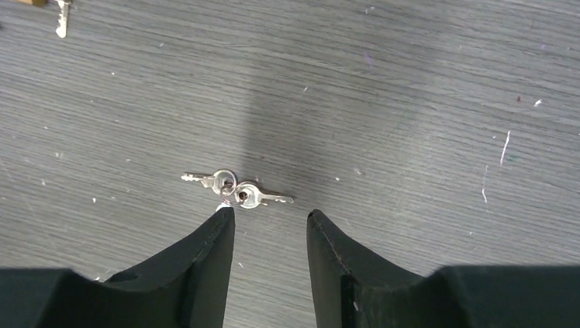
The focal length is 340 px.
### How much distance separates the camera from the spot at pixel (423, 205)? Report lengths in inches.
7.3

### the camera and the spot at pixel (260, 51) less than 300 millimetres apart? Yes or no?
Yes

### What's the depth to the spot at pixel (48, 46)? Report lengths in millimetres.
181

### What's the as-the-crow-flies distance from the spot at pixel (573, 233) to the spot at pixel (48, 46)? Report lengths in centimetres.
30.2

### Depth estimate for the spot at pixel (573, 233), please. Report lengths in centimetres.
18.2

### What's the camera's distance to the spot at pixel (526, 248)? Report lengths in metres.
0.186

